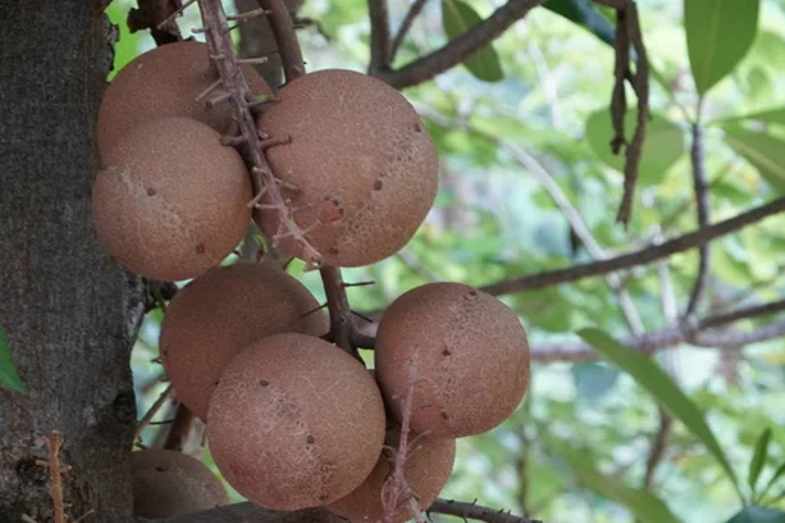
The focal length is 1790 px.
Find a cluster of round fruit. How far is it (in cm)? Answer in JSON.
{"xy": [272, 317], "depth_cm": 158.0}
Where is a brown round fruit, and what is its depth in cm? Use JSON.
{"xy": [349, 166], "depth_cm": 145.5}
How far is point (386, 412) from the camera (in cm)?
154.9
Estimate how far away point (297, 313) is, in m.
1.60
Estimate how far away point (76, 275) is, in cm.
162.7
